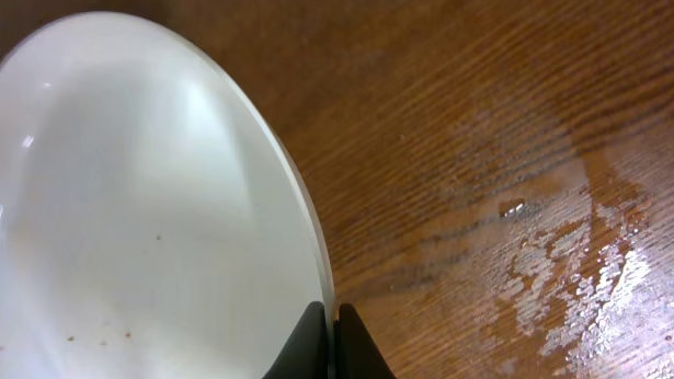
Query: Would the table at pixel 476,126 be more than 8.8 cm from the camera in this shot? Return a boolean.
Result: true
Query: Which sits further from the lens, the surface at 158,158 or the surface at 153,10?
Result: the surface at 153,10
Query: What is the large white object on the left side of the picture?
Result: A plate or shallow dish
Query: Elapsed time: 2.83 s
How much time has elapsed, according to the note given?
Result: The elapsed time is 2.83 seconds.
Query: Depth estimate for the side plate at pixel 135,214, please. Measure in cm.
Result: 14.2 cm
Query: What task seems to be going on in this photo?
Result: Handling a dish
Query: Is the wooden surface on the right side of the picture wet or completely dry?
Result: It is partly wet, with a shiny patch on it.
